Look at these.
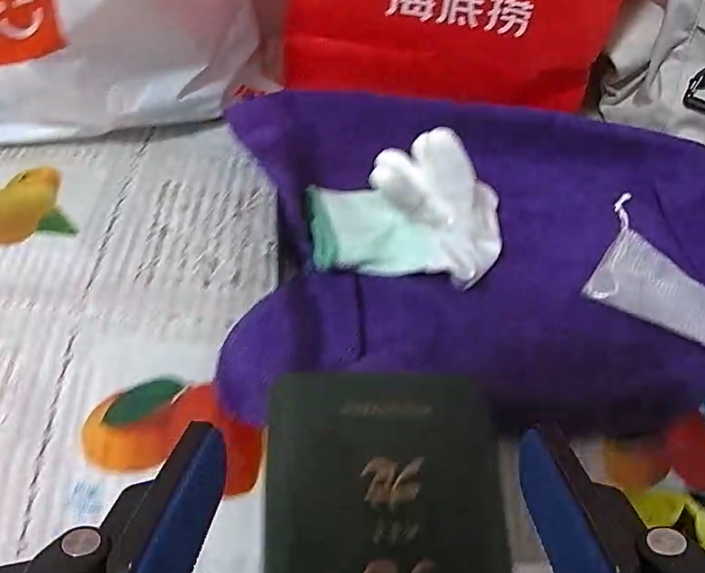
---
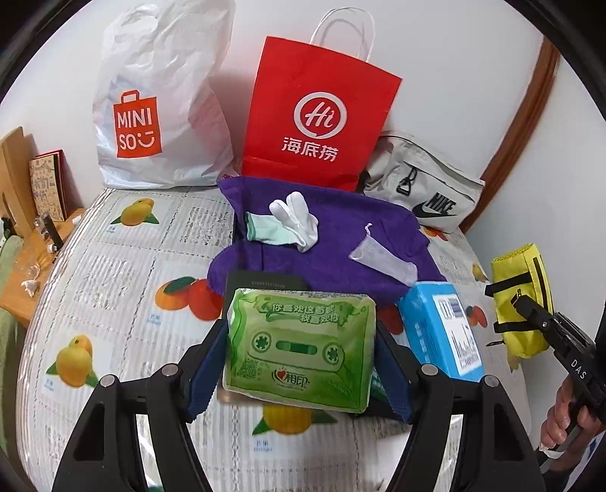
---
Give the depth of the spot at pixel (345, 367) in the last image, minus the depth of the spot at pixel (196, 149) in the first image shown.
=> -9.7 in
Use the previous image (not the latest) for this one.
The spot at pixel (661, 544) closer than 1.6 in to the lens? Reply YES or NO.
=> NO
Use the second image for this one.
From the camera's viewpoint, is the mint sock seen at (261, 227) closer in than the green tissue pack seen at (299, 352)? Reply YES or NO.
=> NO
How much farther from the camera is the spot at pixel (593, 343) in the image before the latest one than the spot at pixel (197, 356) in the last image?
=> 7.9 in
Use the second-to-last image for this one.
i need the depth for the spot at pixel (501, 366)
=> 10.2 in
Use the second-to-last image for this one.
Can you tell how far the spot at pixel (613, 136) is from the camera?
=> 14.4 in
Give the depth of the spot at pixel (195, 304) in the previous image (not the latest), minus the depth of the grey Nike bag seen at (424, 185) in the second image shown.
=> -5.9 in
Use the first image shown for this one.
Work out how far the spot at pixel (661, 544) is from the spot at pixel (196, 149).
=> 13.1 in
